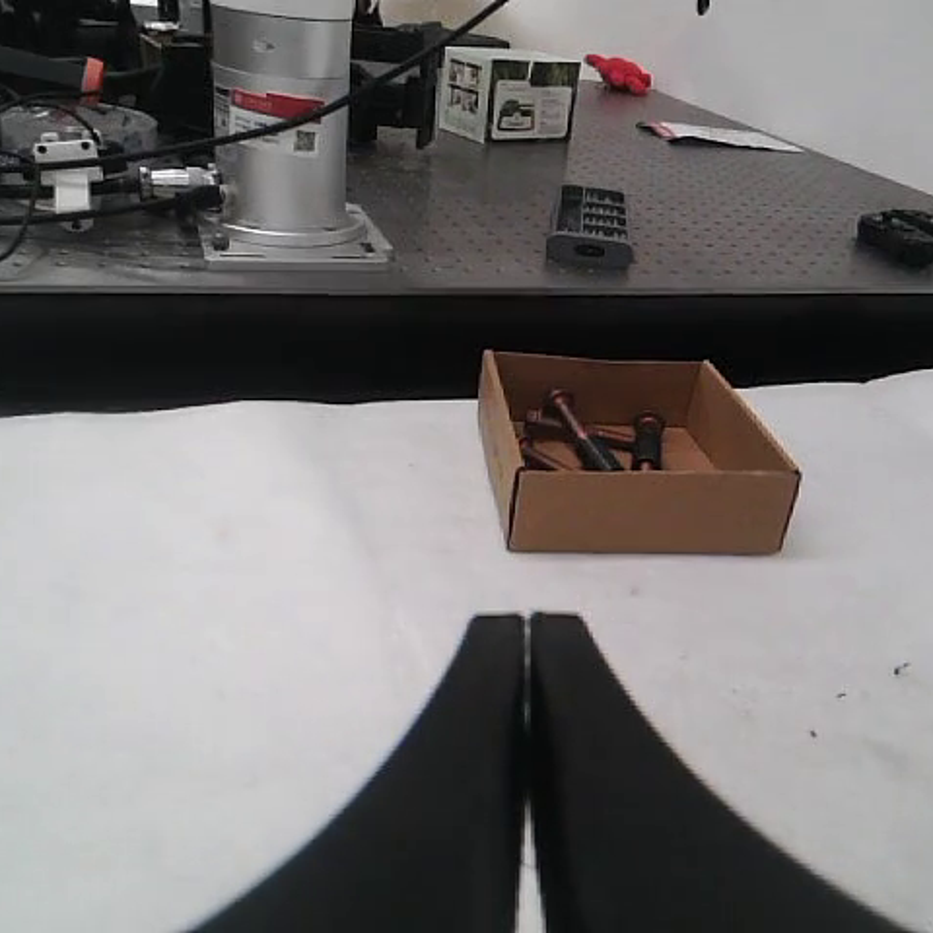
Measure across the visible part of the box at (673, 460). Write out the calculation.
True size: about 16.8 cm
Endpoints: (485, 450), (797, 467)
Size in pixels = sqrt((797 - 485)^2 + (467 - 450)^2) = 312 px
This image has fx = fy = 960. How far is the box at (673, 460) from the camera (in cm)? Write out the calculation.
Distance from the camera = focal length * true size / size in pixels = 960 * 16.8 / 312 = 51.7 cm
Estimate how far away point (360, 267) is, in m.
0.680
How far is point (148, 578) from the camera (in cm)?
43.5
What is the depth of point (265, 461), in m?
0.537
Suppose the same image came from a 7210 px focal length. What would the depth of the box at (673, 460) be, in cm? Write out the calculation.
Distance from the camera = focal length * true size / size in pixels = 7210 * 16.8 / 312 = 388.2 cm
